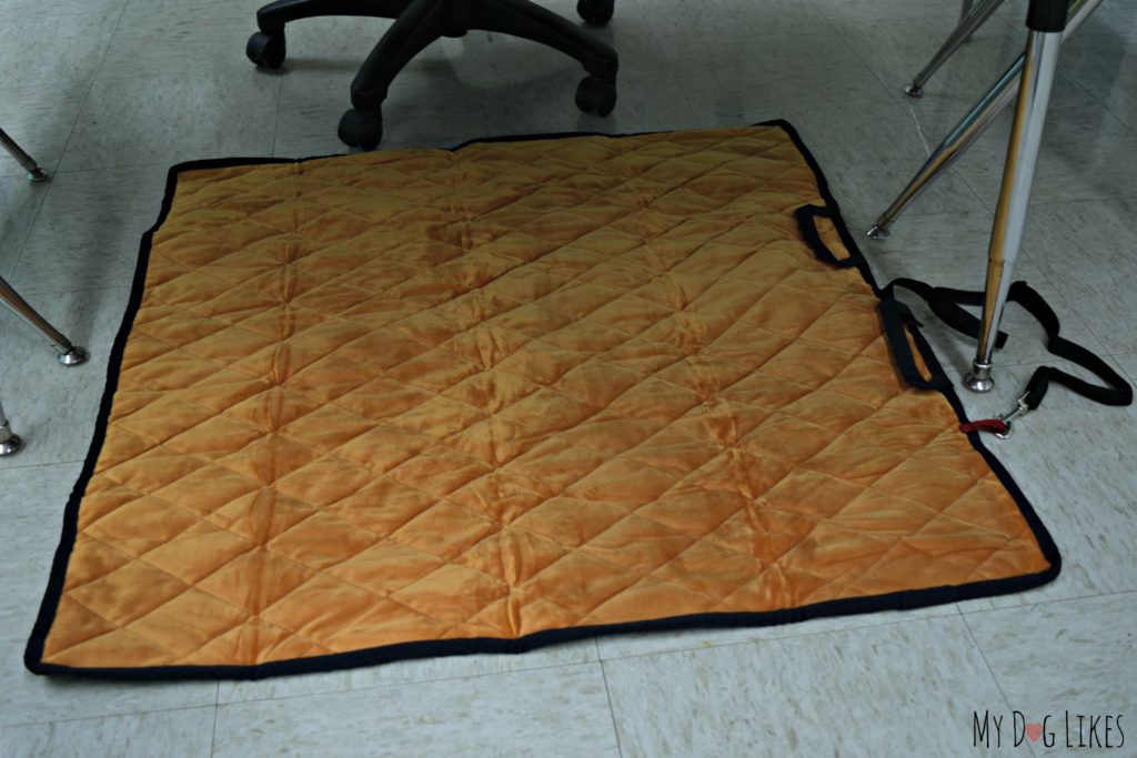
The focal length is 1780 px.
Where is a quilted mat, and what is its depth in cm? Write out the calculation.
Location: (512, 416)
Endpoints: (98, 440), (949, 392)
Size in pixels = √((949 − 98)² + (440 − 392)²) = 852 px
True size ≈ 83.0 cm
Depth = focal length × true size ÷ size in pixels = 1780 × 83.0 ÷ 852 = 173.4 cm
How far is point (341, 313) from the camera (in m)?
1.883
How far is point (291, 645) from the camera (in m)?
1.534
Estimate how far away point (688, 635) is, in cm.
156.0
